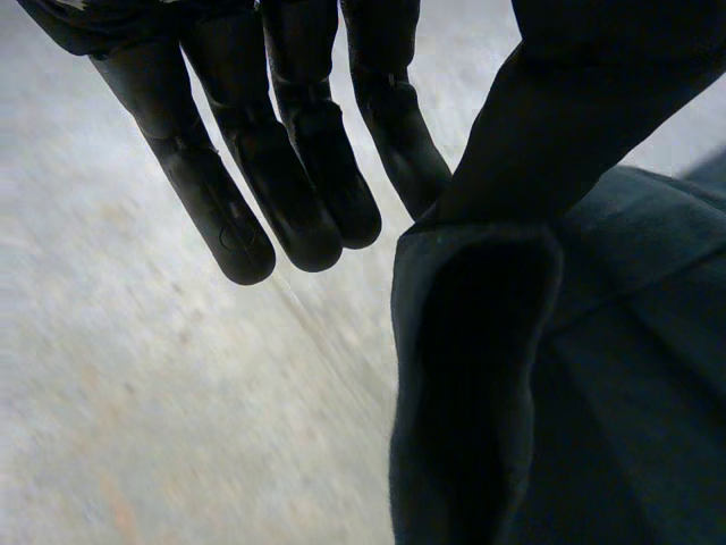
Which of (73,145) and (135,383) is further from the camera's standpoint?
(73,145)

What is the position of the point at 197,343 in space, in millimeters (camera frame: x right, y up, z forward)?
(-257, -104, 688)

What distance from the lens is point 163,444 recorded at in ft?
2.018

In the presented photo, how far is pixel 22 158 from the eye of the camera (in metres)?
0.804

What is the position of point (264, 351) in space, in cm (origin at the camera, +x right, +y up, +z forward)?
(-15.5, -11.7, 69.7)

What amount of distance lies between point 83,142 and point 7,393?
0.476 m

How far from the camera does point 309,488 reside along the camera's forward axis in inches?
24.13

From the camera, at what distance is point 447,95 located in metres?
1.048

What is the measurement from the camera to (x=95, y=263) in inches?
28.67

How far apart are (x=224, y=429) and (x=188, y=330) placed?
0.542ft

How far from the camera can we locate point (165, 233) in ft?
2.531

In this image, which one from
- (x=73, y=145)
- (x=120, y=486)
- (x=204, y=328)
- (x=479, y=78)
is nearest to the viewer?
(x=120, y=486)

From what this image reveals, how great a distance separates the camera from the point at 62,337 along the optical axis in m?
0.666

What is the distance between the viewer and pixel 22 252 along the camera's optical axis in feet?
2.366

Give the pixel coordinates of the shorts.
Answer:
(611, 375)

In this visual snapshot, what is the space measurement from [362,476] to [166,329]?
0.371m

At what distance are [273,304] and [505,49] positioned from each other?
0.933m

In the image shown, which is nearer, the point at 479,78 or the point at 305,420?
the point at 305,420
